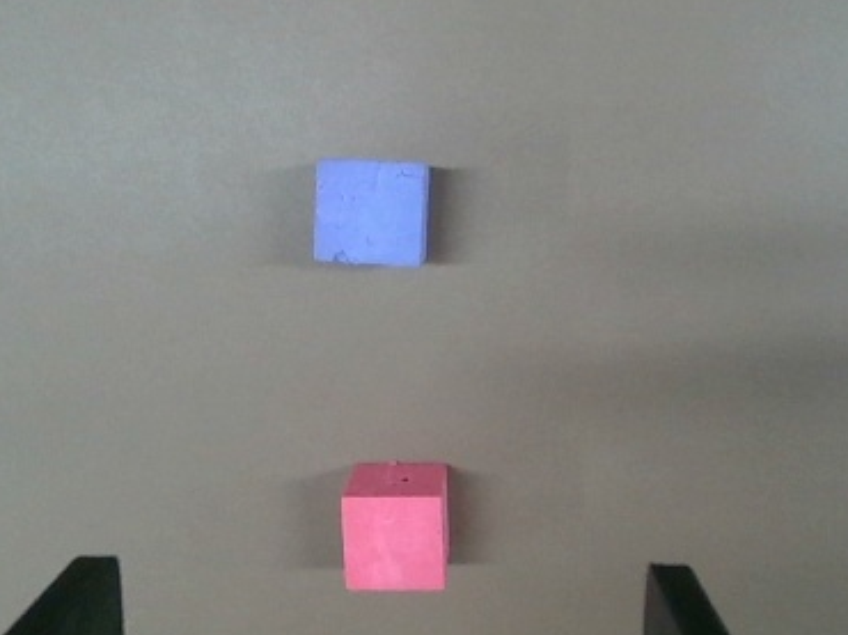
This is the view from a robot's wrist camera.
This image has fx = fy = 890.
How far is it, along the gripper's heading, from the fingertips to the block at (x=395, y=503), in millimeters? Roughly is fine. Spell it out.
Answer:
three hundred fifty-two millimetres
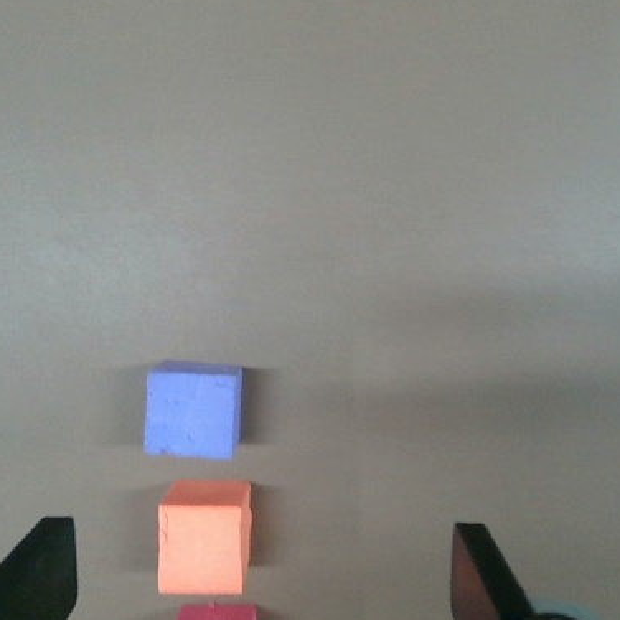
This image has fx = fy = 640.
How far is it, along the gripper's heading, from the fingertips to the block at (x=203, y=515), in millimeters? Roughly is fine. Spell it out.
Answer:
two hundred seventy-five millimetres
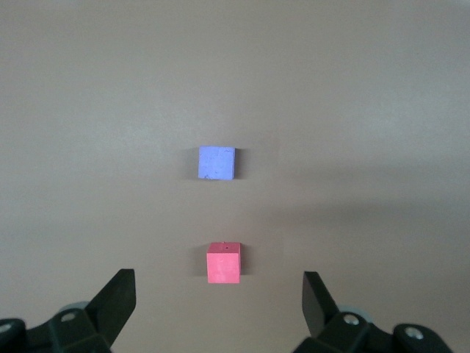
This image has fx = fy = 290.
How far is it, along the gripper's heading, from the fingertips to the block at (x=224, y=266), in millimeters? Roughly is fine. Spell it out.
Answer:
three hundred fifty-five millimetres
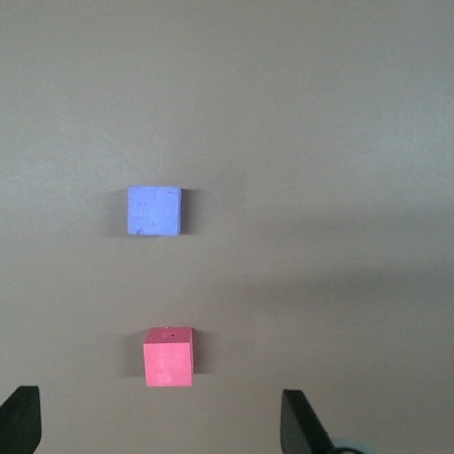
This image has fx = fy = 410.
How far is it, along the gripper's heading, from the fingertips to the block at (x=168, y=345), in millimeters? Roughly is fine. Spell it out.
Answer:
three hundred fifty millimetres
